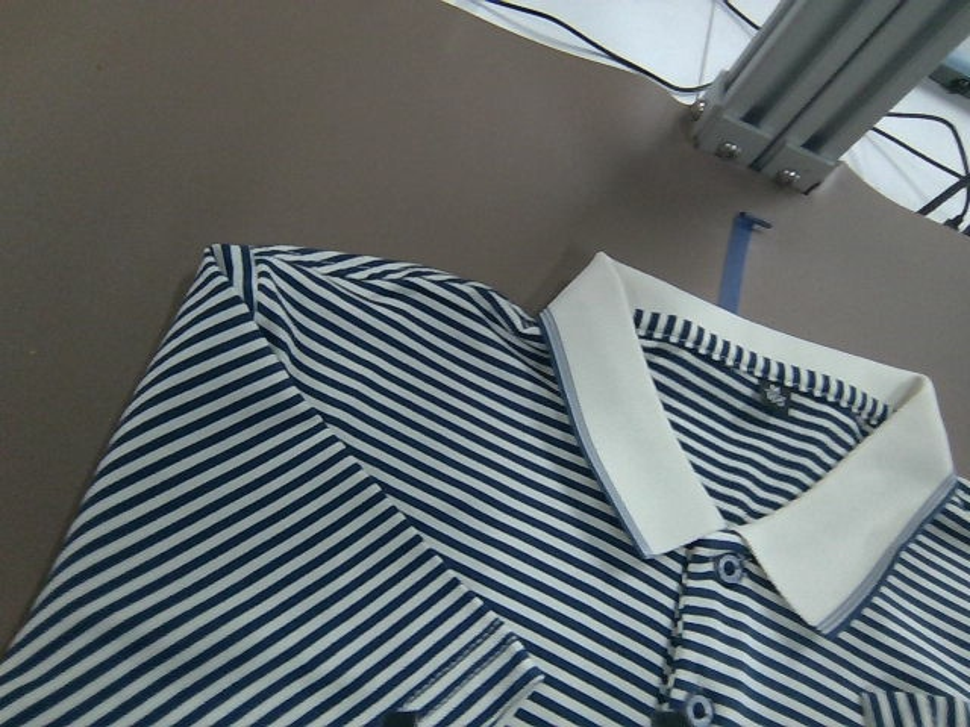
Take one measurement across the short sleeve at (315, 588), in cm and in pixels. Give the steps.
True span ≈ 14.6 cm
Opposite edges: (94, 479), (527, 694)
Span in pixels = √((527 - 94)² + (694 - 479)²) = 483 px
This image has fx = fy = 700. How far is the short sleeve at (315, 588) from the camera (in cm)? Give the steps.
Distance = focal length × true span / span in pixels = 700 × 14.6 / 483 = 21.2 cm
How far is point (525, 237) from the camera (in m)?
0.298
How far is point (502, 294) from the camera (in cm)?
28.3
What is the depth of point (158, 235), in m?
0.254
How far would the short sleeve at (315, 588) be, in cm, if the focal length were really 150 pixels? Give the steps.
Distance = focal length × true span / span in pixels = 150 × 14.6 / 483 = 4.5 cm
